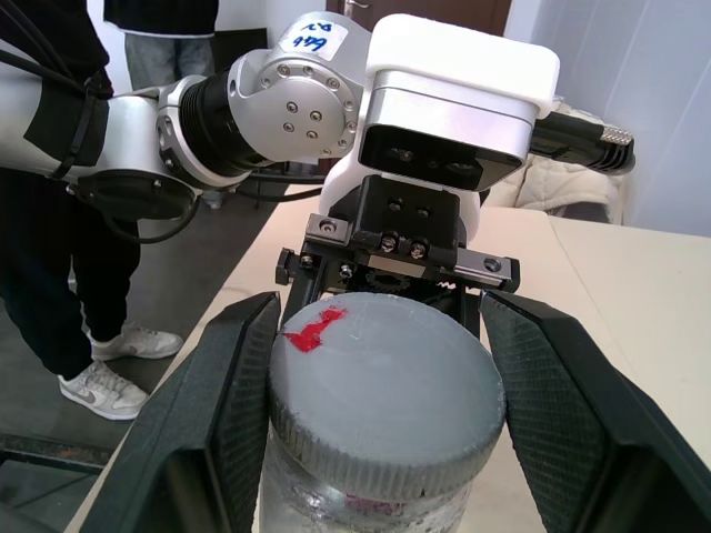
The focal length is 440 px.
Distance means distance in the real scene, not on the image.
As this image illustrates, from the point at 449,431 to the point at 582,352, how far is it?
1.00 inches

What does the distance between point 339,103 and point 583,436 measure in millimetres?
183

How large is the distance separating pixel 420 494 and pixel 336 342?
0.032 metres

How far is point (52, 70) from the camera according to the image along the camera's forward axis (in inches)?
9.34

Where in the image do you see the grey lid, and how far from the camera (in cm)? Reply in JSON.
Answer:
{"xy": [378, 389], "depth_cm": 8.0}

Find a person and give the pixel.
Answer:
[67,222]

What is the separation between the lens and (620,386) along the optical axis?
6.3cm

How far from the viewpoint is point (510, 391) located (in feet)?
0.287

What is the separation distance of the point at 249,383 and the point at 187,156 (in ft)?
0.720

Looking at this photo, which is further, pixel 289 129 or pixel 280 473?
pixel 289 129

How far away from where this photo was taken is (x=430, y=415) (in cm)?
7.7

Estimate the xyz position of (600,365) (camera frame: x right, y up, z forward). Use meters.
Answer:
(0.039, -0.015, 0.067)

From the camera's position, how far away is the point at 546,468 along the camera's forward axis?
0.071 metres

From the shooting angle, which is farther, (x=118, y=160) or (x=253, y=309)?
(x=118, y=160)

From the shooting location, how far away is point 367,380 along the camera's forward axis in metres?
0.082

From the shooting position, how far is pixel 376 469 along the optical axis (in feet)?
0.226

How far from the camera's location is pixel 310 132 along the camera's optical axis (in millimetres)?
227

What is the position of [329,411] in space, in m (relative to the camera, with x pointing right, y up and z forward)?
(-0.003, -0.025, 0.075)

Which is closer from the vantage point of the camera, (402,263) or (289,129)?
(402,263)
